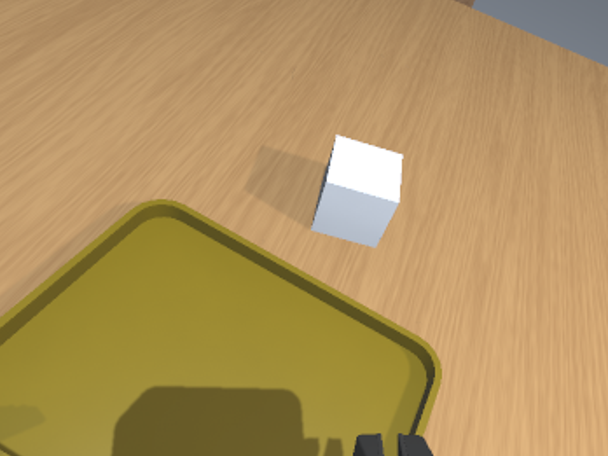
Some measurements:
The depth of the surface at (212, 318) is 0.213 m.
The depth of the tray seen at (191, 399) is 0.189 m.
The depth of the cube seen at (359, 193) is 0.235 m.
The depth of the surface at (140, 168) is 0.268 m.
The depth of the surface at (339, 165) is 0.243 m.
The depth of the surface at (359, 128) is 0.334 m.
